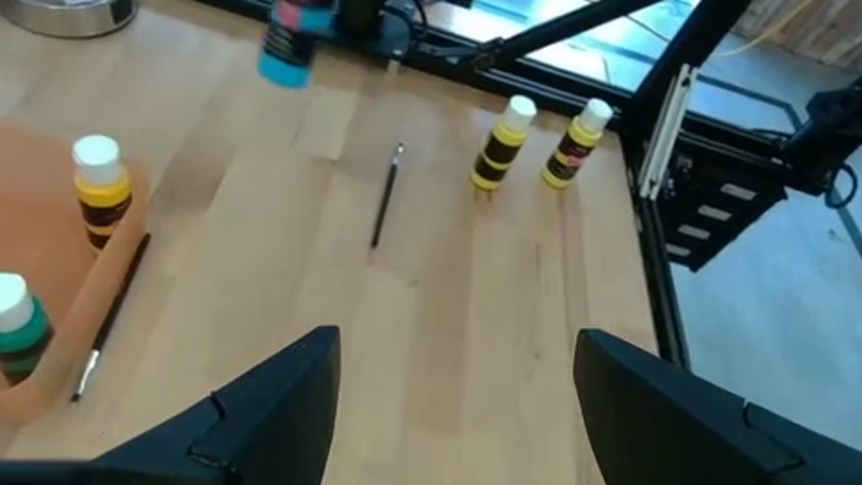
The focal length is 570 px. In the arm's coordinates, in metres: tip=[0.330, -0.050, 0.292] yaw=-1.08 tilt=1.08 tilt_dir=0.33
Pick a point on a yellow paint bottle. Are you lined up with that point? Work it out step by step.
Yellow paint bottle: pixel (103, 179)
Spot straight below the gripper: below the image
Offset right in the image ≈ -0.152 m
Offset up in the image ≈ 0.217 m
Image right, in the arm's axes = (cos(yaw), sin(yaw)) = (cos(-1.08), sin(-1.08)) = (0.471, -0.882)
Image up, in the arm's axes = (-sin(yaw), cos(yaw)) = (0.882, 0.471)
Move = offset right × image right + offset up × image up = -0.152 × (0.471, -0.882) + 0.217 × (0.882, 0.471) = (0.120, 0.236) m
Target = tip + move = (0.330, -0.050) + (0.120, 0.236) = (0.450, 0.186) m
Length of the move = √(0.120² + 0.236²) = 0.265 m
Lined up (within 0.02 m)? 0.265 ≥ 0.02, so no
